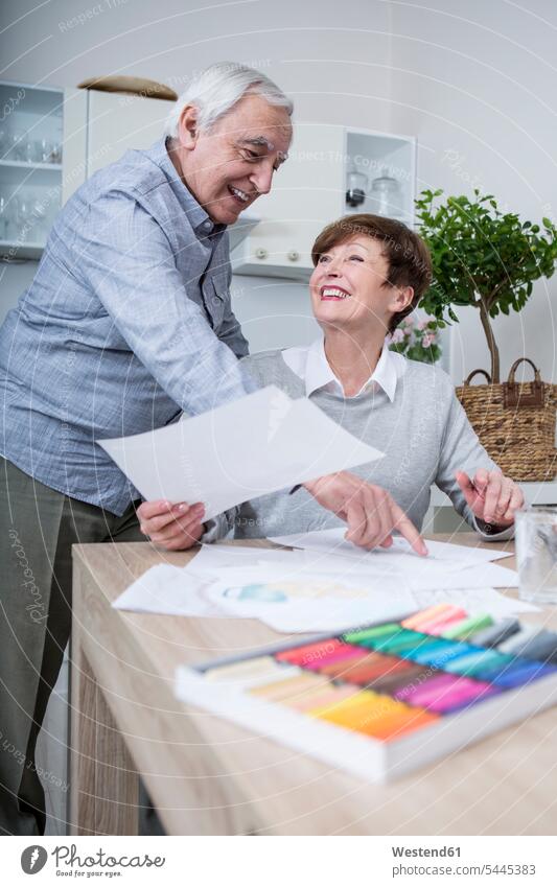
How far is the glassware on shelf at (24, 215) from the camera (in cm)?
212.7
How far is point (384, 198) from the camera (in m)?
2.441
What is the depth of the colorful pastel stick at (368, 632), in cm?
47.3
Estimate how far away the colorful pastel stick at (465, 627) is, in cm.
49.2
